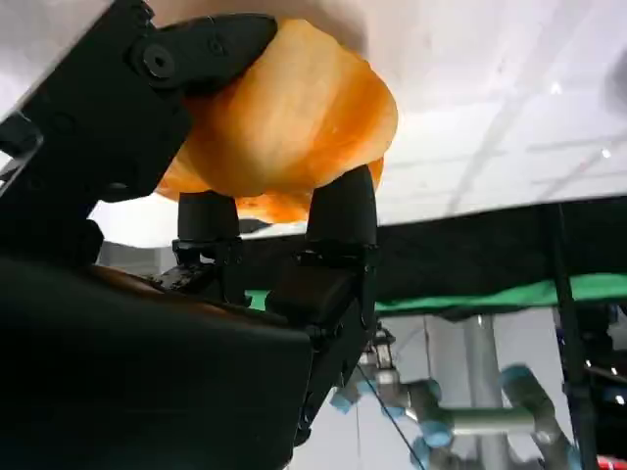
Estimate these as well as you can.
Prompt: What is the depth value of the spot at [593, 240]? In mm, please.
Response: 673

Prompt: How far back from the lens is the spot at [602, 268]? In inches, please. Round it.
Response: 26

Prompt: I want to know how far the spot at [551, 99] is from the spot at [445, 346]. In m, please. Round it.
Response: 1.56

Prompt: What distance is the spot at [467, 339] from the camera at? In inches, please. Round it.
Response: 61

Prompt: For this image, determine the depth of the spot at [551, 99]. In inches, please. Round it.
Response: 8

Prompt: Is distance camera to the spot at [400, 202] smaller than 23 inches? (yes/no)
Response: Yes.

